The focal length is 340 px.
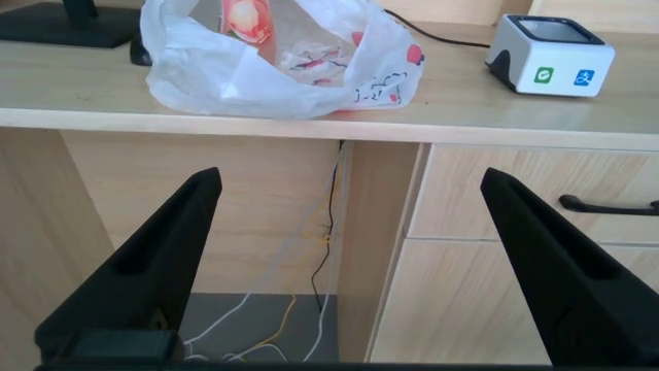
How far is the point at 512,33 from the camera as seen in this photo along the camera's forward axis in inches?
15.93

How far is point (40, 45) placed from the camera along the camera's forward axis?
480 millimetres

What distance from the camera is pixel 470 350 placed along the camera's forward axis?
0.584 metres

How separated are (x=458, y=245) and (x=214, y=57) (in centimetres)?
36.4

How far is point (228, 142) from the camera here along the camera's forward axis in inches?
33.78

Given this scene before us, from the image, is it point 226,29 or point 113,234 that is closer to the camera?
point 226,29

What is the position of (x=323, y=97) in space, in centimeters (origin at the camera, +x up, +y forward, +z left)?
(7.1, 24.9, 0.1)

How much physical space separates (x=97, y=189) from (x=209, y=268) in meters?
0.416

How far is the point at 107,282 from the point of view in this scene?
0.248ft

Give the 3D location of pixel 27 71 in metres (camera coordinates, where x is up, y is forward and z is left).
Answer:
(0.144, 0.396, 0.353)

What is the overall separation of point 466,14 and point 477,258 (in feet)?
1.814

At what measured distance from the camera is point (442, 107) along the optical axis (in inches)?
13.91

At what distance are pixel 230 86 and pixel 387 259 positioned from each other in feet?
1.116

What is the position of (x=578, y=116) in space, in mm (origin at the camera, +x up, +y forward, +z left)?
(80, 350, -271)

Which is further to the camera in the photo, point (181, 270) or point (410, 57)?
point (410, 57)

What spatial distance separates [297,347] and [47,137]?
90.2 cm

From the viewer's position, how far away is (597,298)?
0.073m

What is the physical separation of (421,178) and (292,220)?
67.4cm

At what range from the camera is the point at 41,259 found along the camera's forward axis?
0.810 meters

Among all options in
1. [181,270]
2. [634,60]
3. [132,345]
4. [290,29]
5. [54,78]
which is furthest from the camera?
[634,60]

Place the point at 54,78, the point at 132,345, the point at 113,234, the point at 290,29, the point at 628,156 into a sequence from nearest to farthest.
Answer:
the point at 132,345
the point at 628,156
the point at 54,78
the point at 290,29
the point at 113,234

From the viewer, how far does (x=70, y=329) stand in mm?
64
